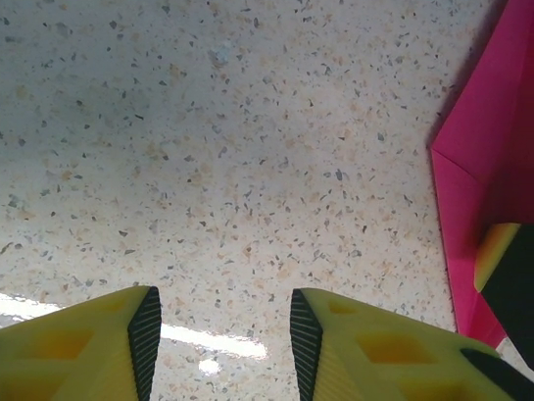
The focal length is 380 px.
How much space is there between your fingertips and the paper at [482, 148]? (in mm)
167 mm
